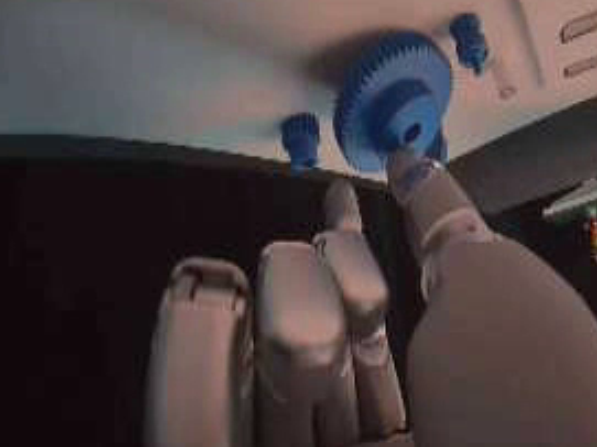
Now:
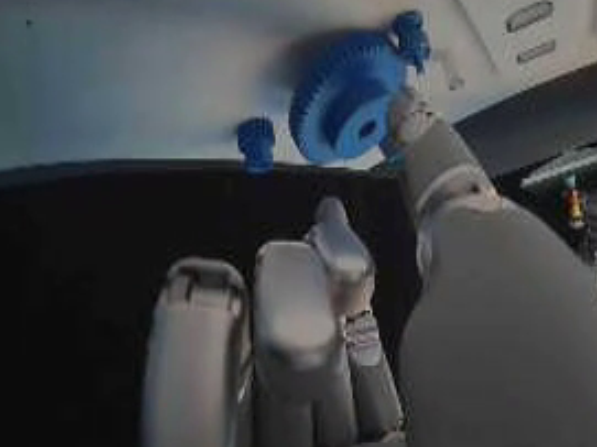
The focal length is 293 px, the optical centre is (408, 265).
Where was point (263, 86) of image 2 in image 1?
[309, 83]
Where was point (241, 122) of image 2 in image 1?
[286, 117]
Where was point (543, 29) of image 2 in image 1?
[593, 42]
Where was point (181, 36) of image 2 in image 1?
[239, 12]
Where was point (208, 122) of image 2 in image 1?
[253, 114]
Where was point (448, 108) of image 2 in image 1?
[490, 123]
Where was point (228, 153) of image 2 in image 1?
[271, 148]
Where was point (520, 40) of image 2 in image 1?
[571, 52]
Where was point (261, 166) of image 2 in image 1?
[305, 163]
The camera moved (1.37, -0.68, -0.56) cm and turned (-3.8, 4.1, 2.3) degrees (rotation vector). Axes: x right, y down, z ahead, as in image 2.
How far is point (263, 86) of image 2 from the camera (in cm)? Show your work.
Same point in image 1: (309, 83)
Lens distortion: too large to triangulate
Estimated depth ≈ 12.0 cm
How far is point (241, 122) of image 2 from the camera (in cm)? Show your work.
Same point in image 1: (286, 117)
Lens distortion: too large to triangulate
Estimated depth ≈ 13.9 cm
